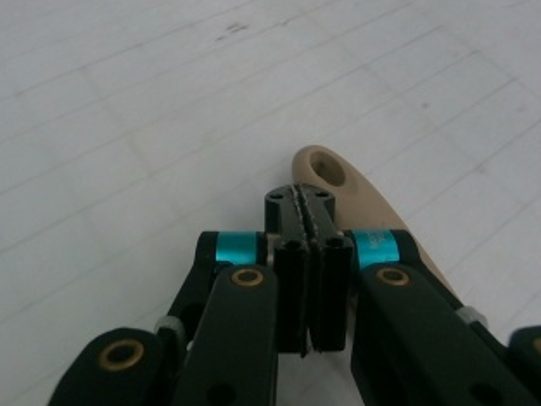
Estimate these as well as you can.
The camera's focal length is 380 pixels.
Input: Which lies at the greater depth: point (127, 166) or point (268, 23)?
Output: point (268, 23)
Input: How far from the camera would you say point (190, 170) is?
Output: around 123 millimeters
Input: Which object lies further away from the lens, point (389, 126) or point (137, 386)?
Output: point (389, 126)
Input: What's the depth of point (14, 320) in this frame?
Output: around 96 millimeters
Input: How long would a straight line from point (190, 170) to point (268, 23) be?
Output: around 82 millimeters
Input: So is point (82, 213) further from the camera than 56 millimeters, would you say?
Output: yes
